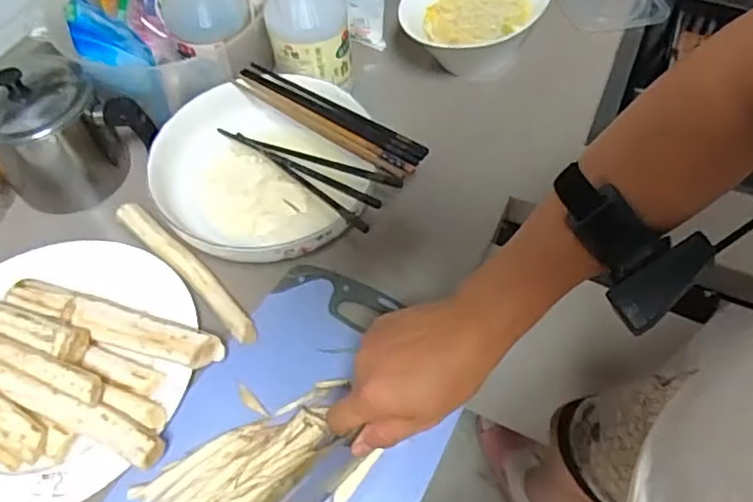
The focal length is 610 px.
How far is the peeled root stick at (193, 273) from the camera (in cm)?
58.2
